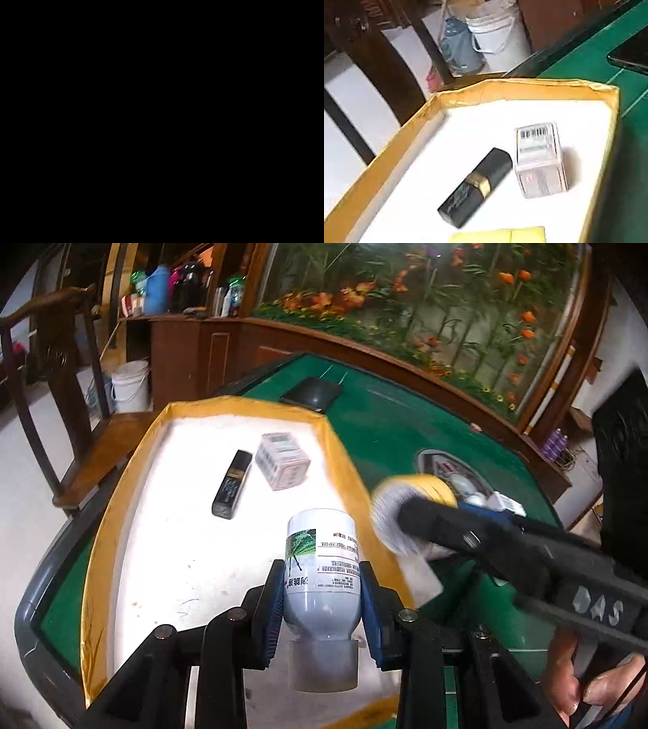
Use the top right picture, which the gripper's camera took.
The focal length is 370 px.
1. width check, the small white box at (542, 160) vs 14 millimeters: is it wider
yes
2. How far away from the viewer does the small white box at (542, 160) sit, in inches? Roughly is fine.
around 10 inches
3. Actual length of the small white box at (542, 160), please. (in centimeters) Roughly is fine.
around 5 centimeters
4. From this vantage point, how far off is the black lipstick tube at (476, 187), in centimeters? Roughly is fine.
around 28 centimeters
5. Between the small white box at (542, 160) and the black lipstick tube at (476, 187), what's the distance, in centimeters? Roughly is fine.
around 6 centimeters
